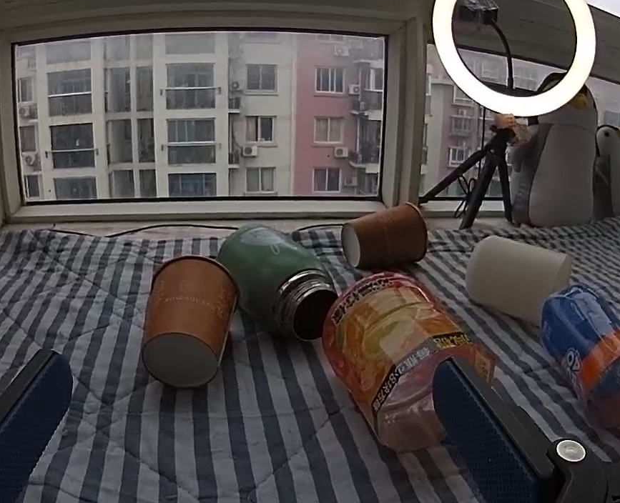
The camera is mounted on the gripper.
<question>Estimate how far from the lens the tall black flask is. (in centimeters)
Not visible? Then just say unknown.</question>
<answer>unknown</answer>
<question>Where in the image can you see a green flask? Not visible? Then just say unknown.</question>
<answer>(275,279)</answer>
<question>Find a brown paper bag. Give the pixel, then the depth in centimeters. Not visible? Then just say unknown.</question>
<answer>unknown</answer>
<question>Point to a brown paper cup, then give the depth in centimeters. Not visible? Then just say unknown.</question>
<answer>(189,320), 28.3cm</answer>
<question>Distance of the spot at (99,110) from the lens (centimeters)?</question>
<answer>Close to 64.0cm.</answer>
